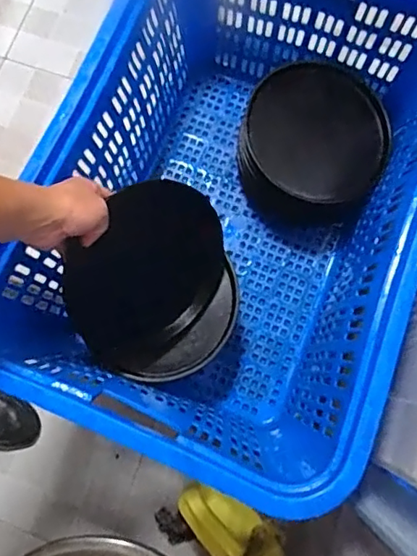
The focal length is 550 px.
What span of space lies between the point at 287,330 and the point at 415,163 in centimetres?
35.5

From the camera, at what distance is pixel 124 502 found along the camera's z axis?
1.059 meters

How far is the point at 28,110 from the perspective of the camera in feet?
3.726

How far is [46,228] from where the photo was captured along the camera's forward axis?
555mm

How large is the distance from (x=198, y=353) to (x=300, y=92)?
0.436 m

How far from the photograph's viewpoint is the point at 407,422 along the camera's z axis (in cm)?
64.0

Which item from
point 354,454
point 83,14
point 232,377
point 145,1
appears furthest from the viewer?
point 83,14

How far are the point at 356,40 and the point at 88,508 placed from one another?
93.0 cm

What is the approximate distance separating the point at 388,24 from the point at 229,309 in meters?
0.457

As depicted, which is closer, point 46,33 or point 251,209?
point 251,209

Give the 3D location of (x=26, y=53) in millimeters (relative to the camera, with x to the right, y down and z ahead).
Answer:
(-401, -495, 1151)

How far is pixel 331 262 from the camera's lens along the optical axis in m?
0.932

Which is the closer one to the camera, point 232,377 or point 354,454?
point 354,454

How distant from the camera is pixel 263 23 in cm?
82.0

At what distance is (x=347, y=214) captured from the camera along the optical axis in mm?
925

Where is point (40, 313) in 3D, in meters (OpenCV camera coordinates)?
(-0.228, 0.046, 0.753)

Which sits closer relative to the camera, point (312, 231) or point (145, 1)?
point (145, 1)

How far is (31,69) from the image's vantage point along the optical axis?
115.3 centimetres

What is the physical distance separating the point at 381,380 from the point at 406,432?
94mm

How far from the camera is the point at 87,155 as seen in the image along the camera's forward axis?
0.696 metres

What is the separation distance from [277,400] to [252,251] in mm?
245

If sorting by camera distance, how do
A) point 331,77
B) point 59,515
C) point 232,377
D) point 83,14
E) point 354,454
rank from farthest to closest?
point 83,14 → point 59,515 → point 232,377 → point 331,77 → point 354,454

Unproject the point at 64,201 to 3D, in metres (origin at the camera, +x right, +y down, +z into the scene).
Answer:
(-0.147, -0.079, 0.554)
